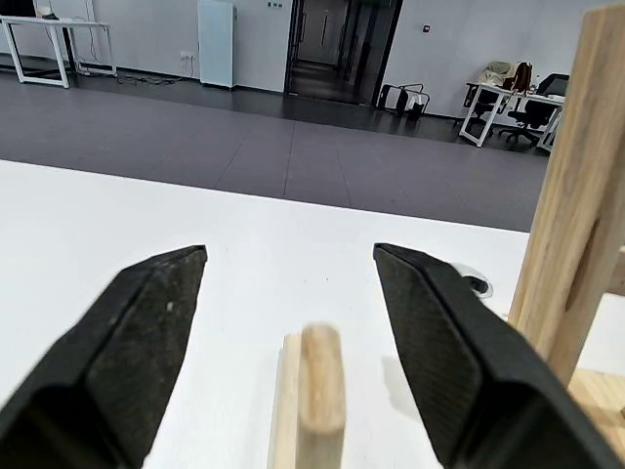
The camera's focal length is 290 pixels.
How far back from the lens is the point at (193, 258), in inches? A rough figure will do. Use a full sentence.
In this image, the depth of the point at (193, 258) is roughly 3 in.

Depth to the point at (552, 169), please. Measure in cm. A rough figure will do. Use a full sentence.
Seen from the camera, the point at (552, 169) lies at a depth of 15 cm.

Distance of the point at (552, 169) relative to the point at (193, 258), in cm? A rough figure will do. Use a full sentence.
A string stretched from the point at (193, 258) to the point at (552, 169) would measure 17 cm.

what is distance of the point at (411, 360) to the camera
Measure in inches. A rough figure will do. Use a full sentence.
In camera coordinates, the point at (411, 360) has a depth of 3 in.

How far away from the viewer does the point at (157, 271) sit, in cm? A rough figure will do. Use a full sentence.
In this image, the depth of the point at (157, 271) is roughly 7 cm.

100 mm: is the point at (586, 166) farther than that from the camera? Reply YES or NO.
YES

